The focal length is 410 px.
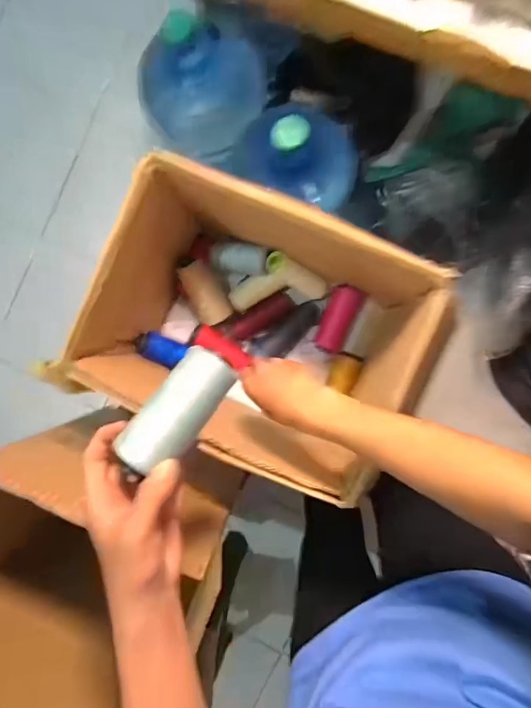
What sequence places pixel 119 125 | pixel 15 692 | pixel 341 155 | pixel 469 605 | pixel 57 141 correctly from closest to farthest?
1. pixel 469 605
2. pixel 15 692
3. pixel 341 155
4. pixel 119 125
5. pixel 57 141

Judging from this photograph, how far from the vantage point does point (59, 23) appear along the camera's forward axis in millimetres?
1631

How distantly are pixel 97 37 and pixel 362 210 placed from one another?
156.8cm

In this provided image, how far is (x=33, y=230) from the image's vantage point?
2024mm

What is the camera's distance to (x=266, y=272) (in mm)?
656

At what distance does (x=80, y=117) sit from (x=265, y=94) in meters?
1.377

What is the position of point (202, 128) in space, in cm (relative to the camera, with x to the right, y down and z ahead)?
(-14.7, -52.5, 94.6)

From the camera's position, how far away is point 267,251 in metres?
0.645

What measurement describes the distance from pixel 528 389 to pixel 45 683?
1214 millimetres

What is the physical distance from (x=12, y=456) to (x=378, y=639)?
46.1cm

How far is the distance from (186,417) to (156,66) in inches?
30.93

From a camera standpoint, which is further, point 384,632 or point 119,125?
point 119,125

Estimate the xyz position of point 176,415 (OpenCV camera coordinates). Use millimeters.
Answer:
(-68, 47, 315)

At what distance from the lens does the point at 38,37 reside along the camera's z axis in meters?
1.620

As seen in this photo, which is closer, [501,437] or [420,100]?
[420,100]

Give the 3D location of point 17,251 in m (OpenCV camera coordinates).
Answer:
(-1.239, -0.512, 2.019)

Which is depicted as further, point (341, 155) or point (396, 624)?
point (341, 155)

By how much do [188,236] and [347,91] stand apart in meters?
0.406

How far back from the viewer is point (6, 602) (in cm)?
56.8

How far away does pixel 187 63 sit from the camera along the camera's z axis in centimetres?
78.5

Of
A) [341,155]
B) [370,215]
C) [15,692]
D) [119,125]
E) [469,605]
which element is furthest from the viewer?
[119,125]

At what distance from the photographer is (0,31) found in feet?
4.975

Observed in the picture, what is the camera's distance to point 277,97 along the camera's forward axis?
0.969 metres
